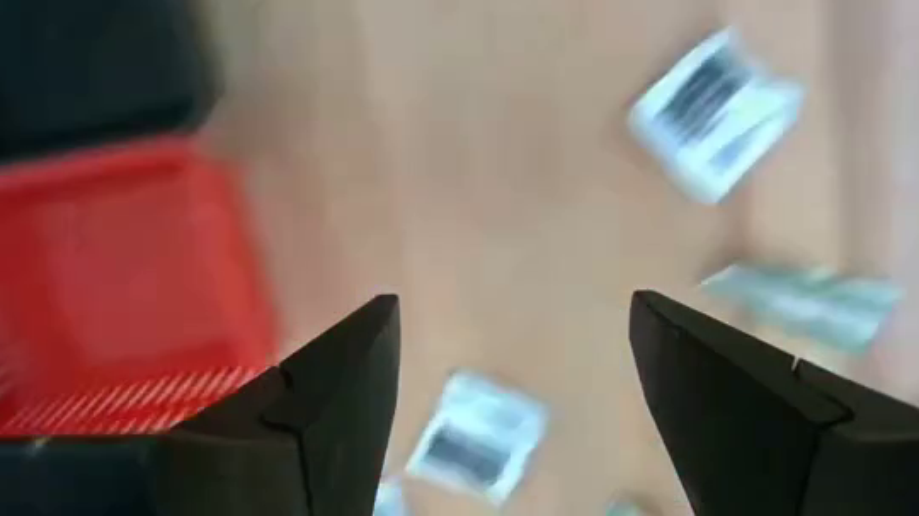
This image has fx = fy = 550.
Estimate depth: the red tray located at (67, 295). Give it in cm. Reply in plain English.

The red tray located at (67, 295) appears at a camera distance of 24 cm.

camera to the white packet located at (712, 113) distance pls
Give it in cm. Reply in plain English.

Looking through the camera, the white packet located at (712, 113) is about 22 cm away.

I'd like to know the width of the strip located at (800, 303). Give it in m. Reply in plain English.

The span of the strip located at (800, 303) from edge to edge is 0.03 m.

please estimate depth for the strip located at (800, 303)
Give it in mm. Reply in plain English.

Measured from the camera, the strip located at (800, 303) is 241 mm away.

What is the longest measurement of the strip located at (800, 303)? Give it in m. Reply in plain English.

The overall length of the strip located at (800, 303) works out to 0.08 m.

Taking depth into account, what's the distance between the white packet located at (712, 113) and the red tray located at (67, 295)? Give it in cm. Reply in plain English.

The distance from the white packet located at (712, 113) to the red tray located at (67, 295) is 29 cm.

